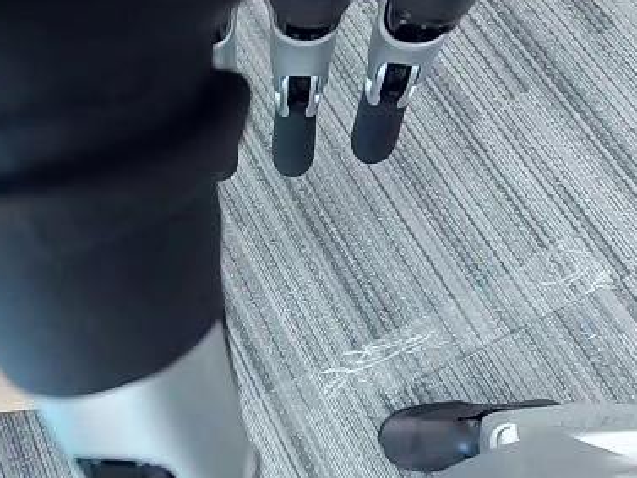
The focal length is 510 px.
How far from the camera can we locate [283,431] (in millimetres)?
578

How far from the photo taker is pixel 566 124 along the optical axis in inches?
24.41

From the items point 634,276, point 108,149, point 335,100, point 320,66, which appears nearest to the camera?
point 108,149

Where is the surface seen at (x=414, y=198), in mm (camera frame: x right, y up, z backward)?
(108, 45, -625)

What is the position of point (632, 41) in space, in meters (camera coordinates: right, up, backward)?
(0.332, 0.210, -0.632)

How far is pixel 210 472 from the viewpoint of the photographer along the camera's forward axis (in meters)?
0.065

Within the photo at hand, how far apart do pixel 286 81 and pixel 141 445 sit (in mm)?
128

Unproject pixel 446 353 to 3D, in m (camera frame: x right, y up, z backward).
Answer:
(0.137, -0.126, -0.575)

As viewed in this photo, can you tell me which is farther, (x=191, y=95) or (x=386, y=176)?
(x=386, y=176)

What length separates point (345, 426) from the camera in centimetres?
56.9

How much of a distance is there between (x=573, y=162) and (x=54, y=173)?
0.638 m

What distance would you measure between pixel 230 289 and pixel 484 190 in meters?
0.314

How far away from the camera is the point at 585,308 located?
568mm

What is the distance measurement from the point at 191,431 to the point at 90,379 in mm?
14

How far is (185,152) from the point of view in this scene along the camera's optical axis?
5.6cm

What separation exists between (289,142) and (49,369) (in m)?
0.146

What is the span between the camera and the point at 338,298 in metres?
0.607

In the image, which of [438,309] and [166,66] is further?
[438,309]

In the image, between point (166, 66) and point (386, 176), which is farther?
point (386, 176)

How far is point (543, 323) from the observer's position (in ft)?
1.870

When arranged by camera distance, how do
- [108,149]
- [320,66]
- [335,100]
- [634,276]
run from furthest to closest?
[335,100], [634,276], [320,66], [108,149]

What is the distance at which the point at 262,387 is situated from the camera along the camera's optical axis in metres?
0.594

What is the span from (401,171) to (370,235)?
0.084m
